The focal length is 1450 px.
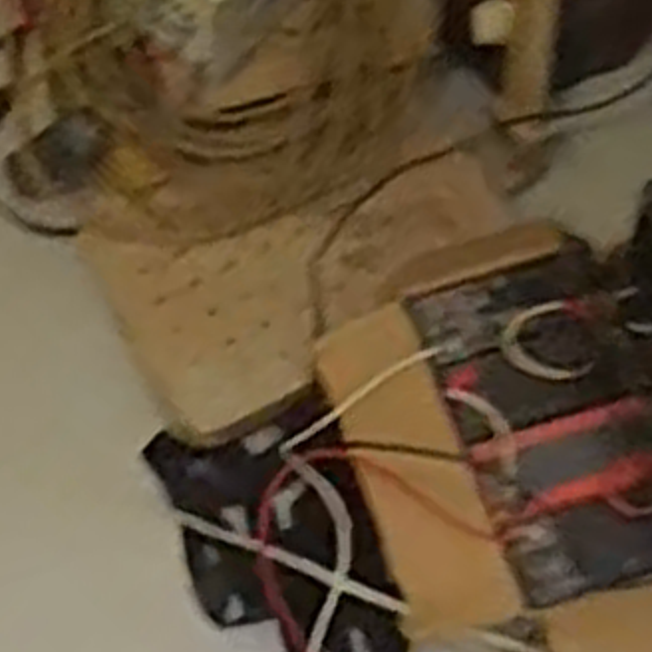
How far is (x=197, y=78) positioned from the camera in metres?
1.486

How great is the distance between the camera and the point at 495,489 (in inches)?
49.97

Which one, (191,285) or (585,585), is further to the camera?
(191,285)

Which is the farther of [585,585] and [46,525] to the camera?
[46,525]

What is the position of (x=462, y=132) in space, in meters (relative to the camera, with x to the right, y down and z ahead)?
(0.146, -0.208, 1.561)

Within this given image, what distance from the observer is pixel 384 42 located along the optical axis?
1.508 metres

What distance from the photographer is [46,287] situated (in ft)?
5.203

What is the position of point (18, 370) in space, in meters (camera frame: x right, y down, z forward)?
(-0.332, 0.049, 1.563)

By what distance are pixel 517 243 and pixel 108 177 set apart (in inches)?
17.40

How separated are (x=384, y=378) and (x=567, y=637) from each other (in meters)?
0.270

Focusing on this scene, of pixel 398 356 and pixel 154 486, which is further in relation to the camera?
pixel 154 486

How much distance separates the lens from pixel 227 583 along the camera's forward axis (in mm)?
1442

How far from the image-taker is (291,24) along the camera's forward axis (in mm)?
1461

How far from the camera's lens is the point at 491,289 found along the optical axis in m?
1.370

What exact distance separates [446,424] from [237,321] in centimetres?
30.1

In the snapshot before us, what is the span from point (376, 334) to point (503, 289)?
0.422 ft

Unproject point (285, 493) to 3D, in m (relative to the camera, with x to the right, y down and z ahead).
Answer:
(-0.040, 0.162, 1.436)

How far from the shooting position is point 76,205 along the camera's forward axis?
1.551m

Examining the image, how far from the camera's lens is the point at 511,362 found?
133.7cm

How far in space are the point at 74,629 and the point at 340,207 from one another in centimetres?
50.0

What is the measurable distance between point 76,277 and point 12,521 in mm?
270
